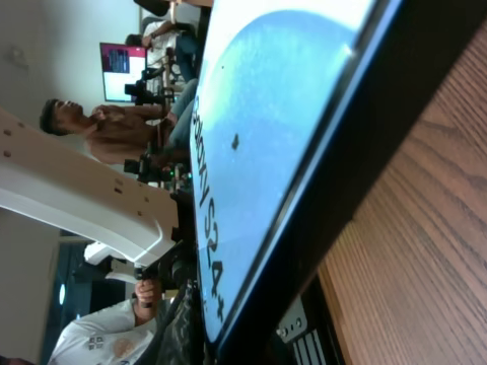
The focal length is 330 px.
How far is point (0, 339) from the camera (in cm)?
317.9
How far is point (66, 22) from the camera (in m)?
3.208
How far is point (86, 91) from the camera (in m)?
3.447
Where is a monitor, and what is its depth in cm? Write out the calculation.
Position in the image: (122, 57)
Opposite edges: (102, 72), (141, 72)
Size in pixels = 141 - 102 = 39 px
True size ≈ 29.5 cm
Depth = focal length · true size / size in pixels = 330 · 29.5 / 39 = 249.6 cm
